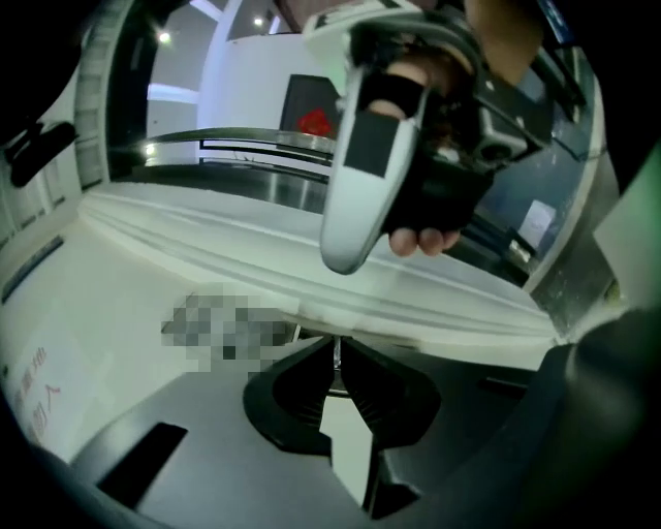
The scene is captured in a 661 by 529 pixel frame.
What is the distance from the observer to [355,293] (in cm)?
20.1

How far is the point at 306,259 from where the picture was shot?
216 millimetres

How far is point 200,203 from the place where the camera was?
315 mm

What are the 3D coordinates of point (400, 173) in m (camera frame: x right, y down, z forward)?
(0.037, -0.050, 0.076)

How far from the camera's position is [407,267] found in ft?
0.841

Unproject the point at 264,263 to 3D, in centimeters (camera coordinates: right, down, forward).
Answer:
(-9.0, 0.2, 19.7)

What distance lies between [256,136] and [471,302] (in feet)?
2.122

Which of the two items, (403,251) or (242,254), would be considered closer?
(403,251)

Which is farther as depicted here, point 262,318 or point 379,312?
point 379,312

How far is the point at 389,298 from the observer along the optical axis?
0.685ft

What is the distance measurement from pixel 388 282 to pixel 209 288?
0.254m

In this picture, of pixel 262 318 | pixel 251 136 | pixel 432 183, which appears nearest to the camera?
pixel 432 183

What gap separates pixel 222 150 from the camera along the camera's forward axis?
34.5 centimetres

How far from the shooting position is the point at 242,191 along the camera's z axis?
0.387 meters

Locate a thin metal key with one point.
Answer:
(337, 352)

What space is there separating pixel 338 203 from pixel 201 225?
0.821 feet

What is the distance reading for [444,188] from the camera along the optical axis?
0.094 m
